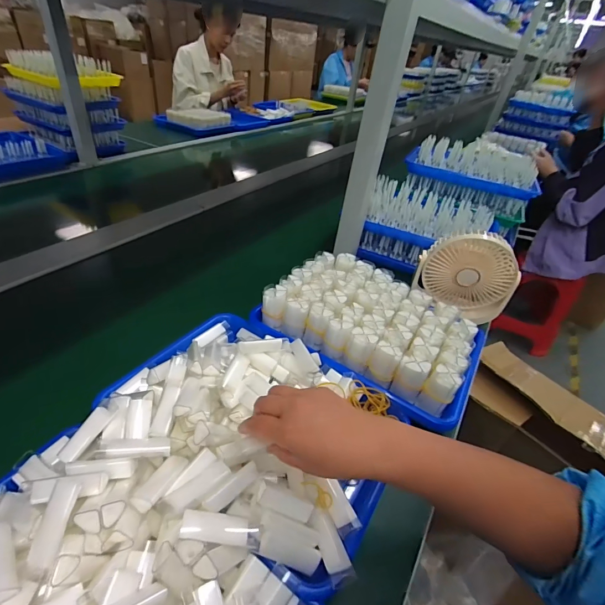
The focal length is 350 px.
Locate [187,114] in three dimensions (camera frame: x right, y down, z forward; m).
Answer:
(-0.505, -0.817, 1.515)

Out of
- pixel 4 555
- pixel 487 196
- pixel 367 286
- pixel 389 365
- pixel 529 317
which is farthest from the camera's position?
pixel 529 317

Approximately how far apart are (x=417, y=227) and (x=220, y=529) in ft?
2.185

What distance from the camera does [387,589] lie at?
1.139ft

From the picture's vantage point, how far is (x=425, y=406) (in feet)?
1.538

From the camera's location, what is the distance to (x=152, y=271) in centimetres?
110.7

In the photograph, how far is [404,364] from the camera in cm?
44.3

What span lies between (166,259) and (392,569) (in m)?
1.030

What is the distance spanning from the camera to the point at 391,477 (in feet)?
0.972

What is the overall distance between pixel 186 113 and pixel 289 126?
576 mm

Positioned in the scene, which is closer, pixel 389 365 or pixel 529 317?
pixel 389 365

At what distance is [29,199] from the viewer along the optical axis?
1052 mm

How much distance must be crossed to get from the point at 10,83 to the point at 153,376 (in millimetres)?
1270

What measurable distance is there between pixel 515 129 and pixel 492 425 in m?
1.806

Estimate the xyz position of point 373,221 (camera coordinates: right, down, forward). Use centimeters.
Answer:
(15.4, -17.6, 77.4)

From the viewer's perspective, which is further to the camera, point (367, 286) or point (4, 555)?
point (367, 286)

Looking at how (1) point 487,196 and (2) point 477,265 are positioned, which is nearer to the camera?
(2) point 477,265

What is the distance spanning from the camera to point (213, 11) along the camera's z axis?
5.430 feet

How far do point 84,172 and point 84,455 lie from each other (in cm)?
105.2

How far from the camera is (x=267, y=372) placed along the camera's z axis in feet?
1.469

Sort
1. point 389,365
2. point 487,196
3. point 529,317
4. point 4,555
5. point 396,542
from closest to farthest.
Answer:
point 4,555
point 396,542
point 389,365
point 487,196
point 529,317

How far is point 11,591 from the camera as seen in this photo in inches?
9.04

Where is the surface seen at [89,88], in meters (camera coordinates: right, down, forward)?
(-0.674, -0.676, 1.085)
